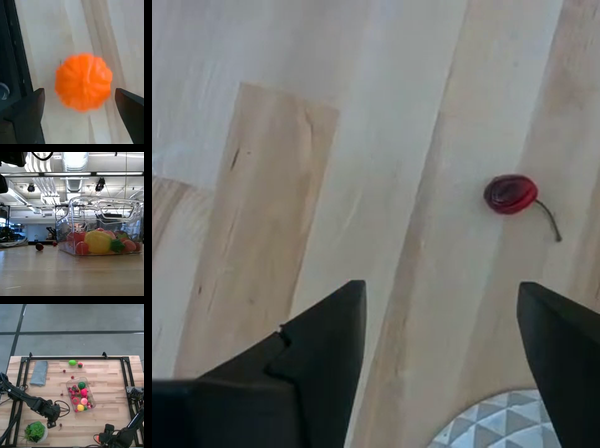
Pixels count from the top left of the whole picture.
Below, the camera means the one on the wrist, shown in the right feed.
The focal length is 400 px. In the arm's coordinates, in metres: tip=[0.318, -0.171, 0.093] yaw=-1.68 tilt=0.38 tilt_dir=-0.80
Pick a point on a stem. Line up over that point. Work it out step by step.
Stem: pixel (551, 219)
Going straight down, the gripper lands at: (384, 258)
Offset right in the image ≈ 0.086 m
Offset up in the image ≈ 0.017 m
Image right, in the arm's axes = (cos(yaw), sin(yaw)) = (cos(-1.68), sin(-1.68)) = (-0.109, -0.994)
Image up, in the arm's axes = (-sin(yaw), cos(yaw)) = (0.994, -0.109)
Move = offset right * image right + offset up * image up = 0.086 * (-0.109, -0.994) + 0.017 * (0.994, -0.109) = (0.008, -0.087) m
New position = tip + move = (0.318, -0.171) + (0.008, -0.087) = (0.326, -0.258) m
Length of the move = sqrt(0.008^2 + (-0.087)^2) = 0.087 m
Lined up to begin with (within 0.02 m)? 0.087 >= 0.02, so no
